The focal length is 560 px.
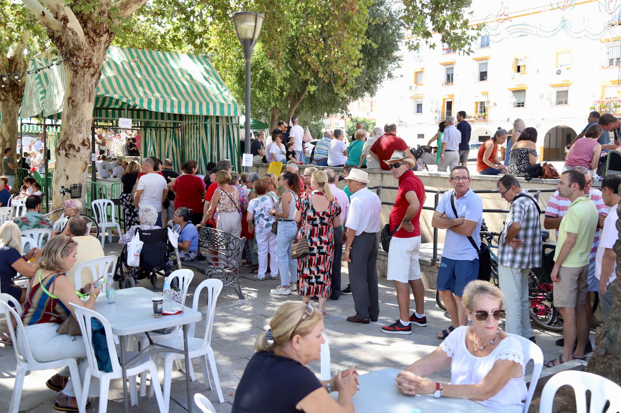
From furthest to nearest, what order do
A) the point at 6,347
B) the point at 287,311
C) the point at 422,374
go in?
the point at 6,347
the point at 422,374
the point at 287,311

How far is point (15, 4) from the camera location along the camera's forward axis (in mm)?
14102

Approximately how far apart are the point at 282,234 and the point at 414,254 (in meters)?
2.29

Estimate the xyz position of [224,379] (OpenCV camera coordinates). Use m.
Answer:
(-0.74, 1.49, 4.80)

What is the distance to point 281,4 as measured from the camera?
12.1 m

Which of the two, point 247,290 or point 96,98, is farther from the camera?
point 96,98

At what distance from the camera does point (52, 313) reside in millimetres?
4207

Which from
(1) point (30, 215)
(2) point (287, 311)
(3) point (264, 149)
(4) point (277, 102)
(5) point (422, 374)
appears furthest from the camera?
(4) point (277, 102)

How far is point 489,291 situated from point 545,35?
35.4 m

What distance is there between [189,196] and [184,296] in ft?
17.4

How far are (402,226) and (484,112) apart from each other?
41.5 metres

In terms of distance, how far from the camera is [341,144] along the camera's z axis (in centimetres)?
1258

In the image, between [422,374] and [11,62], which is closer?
[422,374]

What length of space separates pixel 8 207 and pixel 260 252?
4776 millimetres

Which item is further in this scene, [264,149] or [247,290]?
[264,149]

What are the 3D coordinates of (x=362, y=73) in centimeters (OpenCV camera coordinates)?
(204, -524, 2203)

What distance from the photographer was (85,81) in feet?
30.8

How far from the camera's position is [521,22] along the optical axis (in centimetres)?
3319

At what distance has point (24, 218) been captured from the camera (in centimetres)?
763

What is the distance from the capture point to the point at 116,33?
9586 millimetres

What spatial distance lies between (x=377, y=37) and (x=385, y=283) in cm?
1555

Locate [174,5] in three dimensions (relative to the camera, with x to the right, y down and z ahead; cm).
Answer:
(-332, -489, 1362)

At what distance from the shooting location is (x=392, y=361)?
523cm
